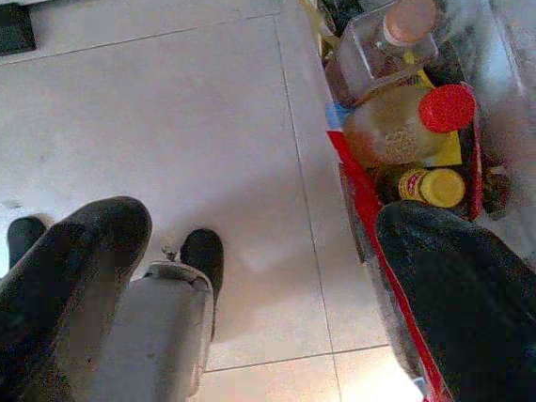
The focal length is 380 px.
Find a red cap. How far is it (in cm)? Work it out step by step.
Position in the image: (447, 110)
Edges: (441, 86), (453, 129)
Size in the image = √((453 - 441)² + (129 - 86)²) = 45 px
Actual size ≈ 3.8 cm
Distance from the camera = focal length × actual size / size in the image = 380 × 3.8 / 45 = 32.1 cm
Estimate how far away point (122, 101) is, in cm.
65.0
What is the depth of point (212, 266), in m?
0.612
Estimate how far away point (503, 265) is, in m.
0.065
